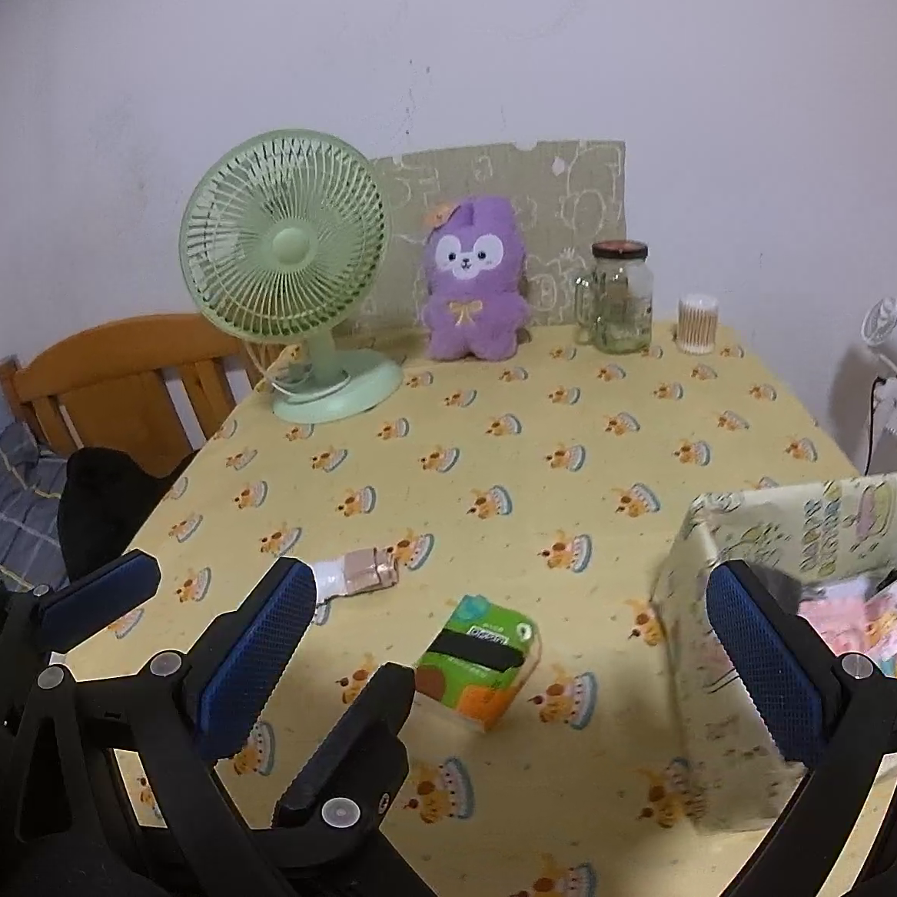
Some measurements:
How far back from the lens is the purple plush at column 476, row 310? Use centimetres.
58.2 cm, roughly.
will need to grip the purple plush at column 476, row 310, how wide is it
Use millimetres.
Somewhere near 119 mm.
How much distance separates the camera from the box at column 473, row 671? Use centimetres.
I'd estimate 23.0 cm.
